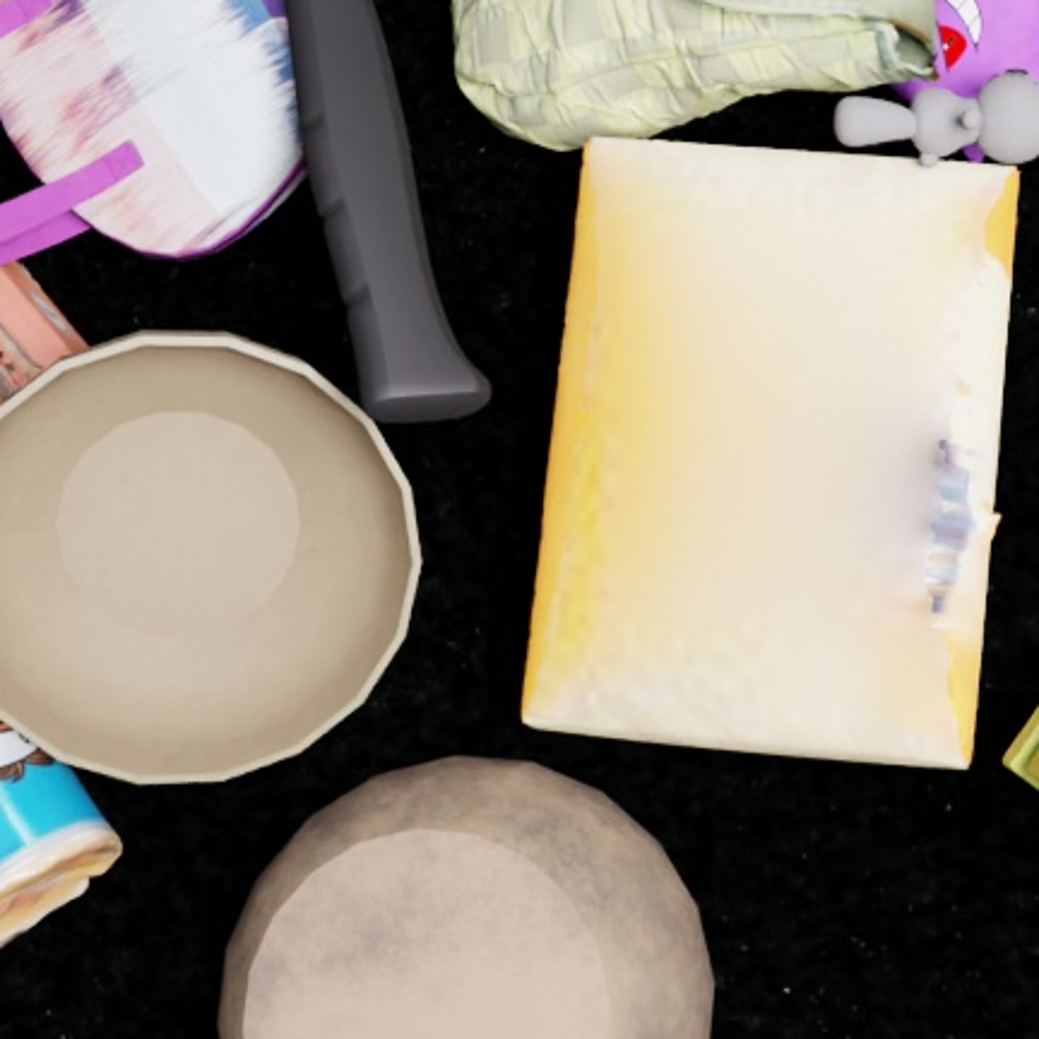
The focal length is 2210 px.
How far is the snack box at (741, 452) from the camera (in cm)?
72.1
